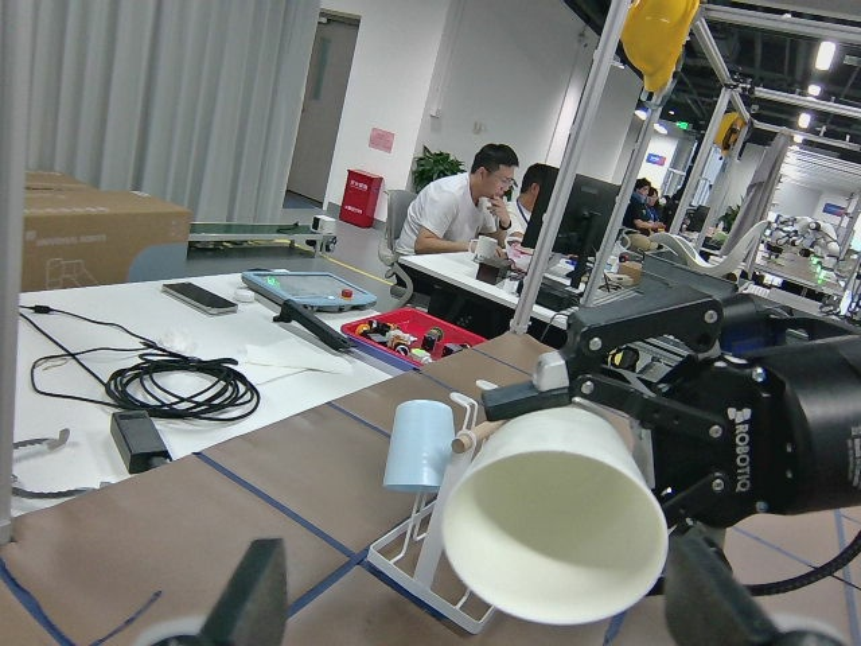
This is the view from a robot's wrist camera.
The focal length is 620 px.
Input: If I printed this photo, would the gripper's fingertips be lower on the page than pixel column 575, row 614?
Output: no
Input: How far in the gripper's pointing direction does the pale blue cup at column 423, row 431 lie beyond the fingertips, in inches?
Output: 17.2
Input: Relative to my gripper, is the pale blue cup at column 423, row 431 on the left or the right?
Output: left
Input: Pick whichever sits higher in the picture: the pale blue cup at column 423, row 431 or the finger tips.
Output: the pale blue cup at column 423, row 431
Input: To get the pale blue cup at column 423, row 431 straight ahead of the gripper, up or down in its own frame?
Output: down
